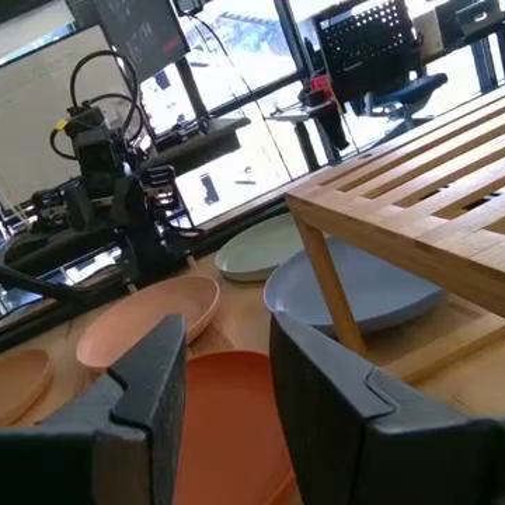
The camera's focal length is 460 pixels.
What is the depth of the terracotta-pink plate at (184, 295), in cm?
60.6
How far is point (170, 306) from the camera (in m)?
0.641
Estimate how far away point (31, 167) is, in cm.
332.3
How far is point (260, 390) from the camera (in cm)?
38.5
